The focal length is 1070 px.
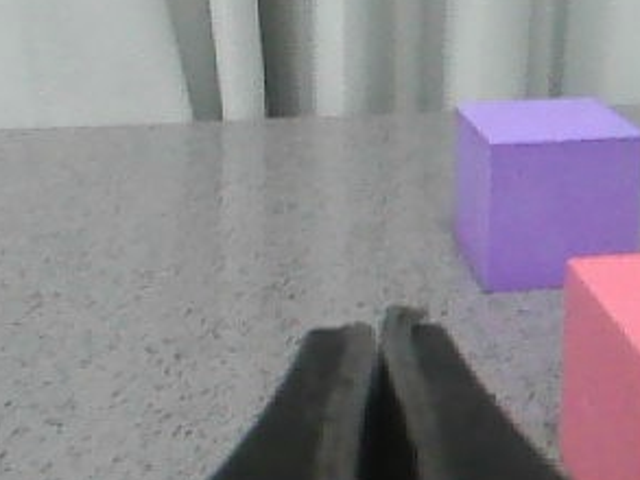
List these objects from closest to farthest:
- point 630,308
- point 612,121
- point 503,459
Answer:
point 503,459 → point 630,308 → point 612,121

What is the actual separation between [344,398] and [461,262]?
34.3 cm

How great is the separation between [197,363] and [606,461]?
0.15m

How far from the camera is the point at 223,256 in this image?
45.6 cm

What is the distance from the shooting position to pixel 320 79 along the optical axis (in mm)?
673

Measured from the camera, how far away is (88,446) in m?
0.32

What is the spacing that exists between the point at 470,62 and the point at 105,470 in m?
0.42

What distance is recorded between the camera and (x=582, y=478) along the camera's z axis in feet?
0.96

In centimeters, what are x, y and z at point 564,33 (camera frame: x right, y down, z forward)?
(16.3, -13.8, 70.0)

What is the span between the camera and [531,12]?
2.217 feet

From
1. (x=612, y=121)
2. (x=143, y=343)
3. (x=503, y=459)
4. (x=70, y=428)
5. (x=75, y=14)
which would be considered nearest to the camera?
(x=503, y=459)

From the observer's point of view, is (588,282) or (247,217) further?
(247,217)

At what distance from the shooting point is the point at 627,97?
69.0 cm

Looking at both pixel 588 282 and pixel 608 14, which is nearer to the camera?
pixel 588 282

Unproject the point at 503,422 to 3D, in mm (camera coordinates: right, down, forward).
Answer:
(16, 16, 97)

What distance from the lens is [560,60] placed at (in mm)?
707

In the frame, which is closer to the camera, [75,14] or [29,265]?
[29,265]

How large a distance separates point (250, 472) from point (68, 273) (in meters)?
0.37

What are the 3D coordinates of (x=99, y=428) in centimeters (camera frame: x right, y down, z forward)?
(-6.6, 5.6, 33.1)

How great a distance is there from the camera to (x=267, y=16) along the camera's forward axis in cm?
66.4

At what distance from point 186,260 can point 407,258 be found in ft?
0.30

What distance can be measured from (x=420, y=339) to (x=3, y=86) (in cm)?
57.4

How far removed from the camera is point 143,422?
1.096 feet
